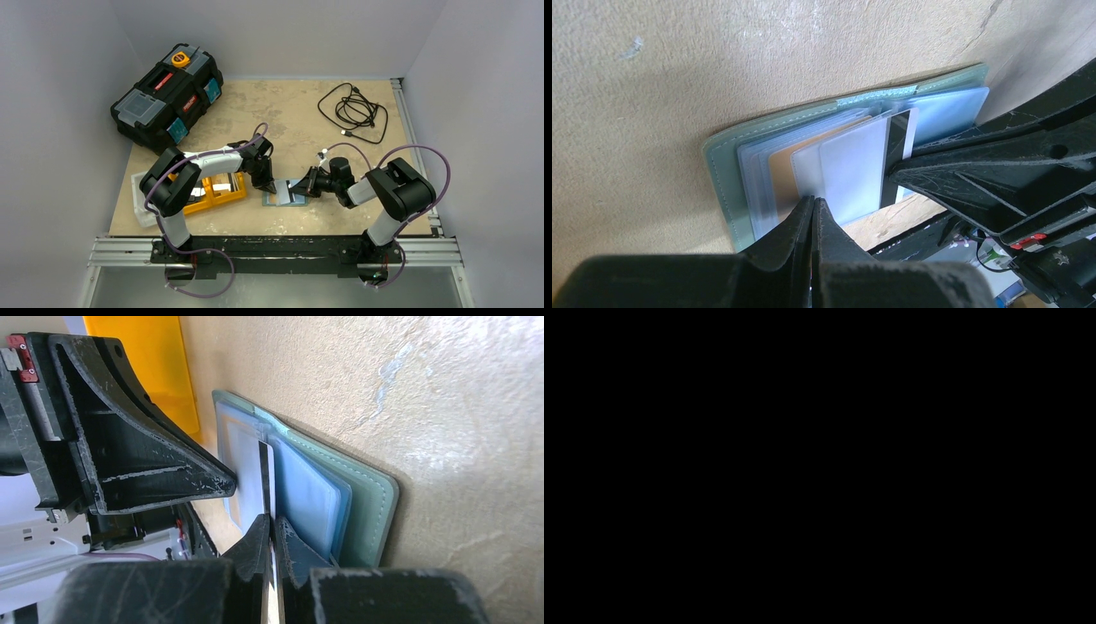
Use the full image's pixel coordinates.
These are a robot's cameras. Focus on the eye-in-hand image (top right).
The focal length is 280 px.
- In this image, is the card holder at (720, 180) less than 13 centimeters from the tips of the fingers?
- yes
